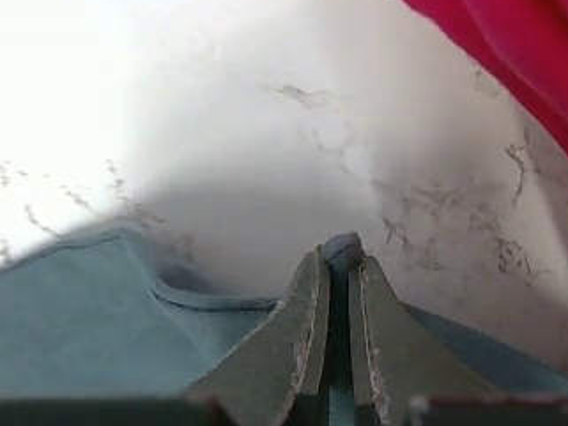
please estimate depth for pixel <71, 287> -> About 21.1 centimetres.
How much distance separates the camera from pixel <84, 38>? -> Depth: 19.8 centimetres.
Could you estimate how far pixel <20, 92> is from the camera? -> Somewhere near 20.8 centimetres.
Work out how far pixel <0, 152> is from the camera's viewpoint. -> Looks like 21.4 centimetres.
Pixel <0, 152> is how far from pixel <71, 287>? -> Just about 4.6 centimetres.
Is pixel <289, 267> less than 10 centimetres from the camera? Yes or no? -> No
